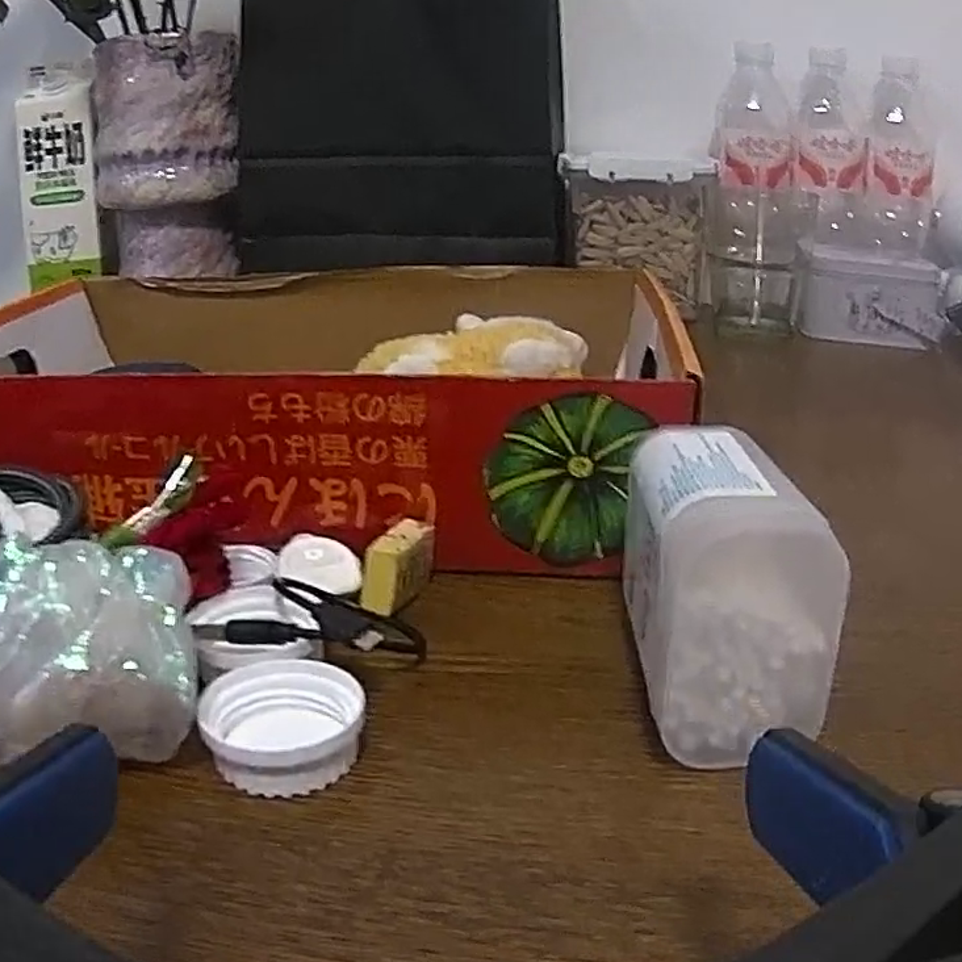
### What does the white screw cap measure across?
41 millimeters

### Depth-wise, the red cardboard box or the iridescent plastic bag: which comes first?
the iridescent plastic bag

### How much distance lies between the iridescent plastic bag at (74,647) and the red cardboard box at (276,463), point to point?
127 millimeters

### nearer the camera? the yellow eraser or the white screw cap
the white screw cap

